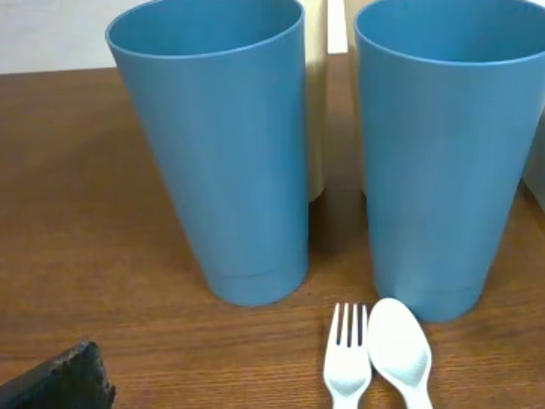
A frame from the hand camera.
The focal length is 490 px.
point (26, 276) camera range: 0.360 m
point (174, 173) camera range: 0.248 m
point (346, 349) camera range: 0.269 m
point (189, 225) camera range: 0.278 m
point (166, 159) camera range: 0.243 m
point (304, 363) camera range: 0.273 m
point (265, 182) distance from viewpoint: 0.249 m
d(point (265, 182), point (26, 276)): 0.206 m
